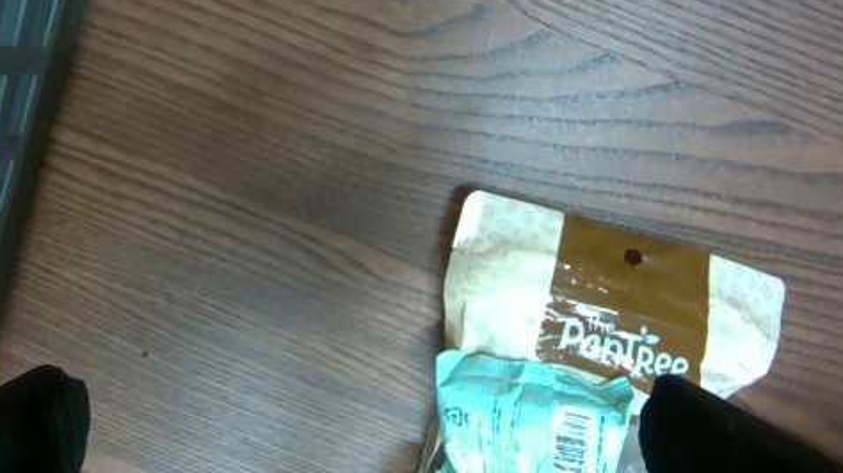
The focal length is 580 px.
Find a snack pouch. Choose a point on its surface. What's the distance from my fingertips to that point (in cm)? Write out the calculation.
Where the fingertips would meet: pixel (350, 401), depth ≈ 9.5 cm
Snack pouch: pixel (534, 420), depth ≈ 23.6 cm
Forward = object depth − fingertip depth = 23.6 − 9.5 = 14.1 cm
Right of the fingertips ≈ 7.4 cm
Down from the fingertips ≈ 5.8 cm
Straight-line distance = √(forward² + right² + down²) = √(14.1² + 7.4² + 5.8²) = 16.9 cm
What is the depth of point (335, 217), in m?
0.276
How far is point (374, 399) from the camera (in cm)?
29.1
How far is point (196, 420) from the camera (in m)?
0.300
